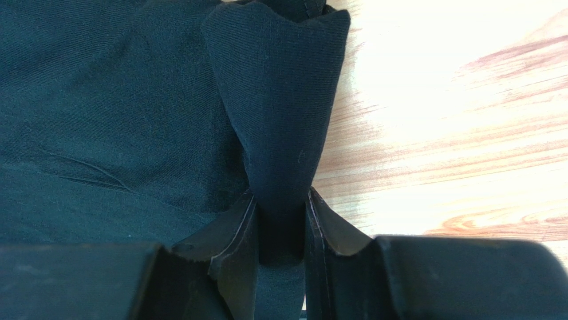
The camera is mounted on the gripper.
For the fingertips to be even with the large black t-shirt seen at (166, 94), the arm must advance 3.9cm.
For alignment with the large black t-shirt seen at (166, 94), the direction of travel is left.
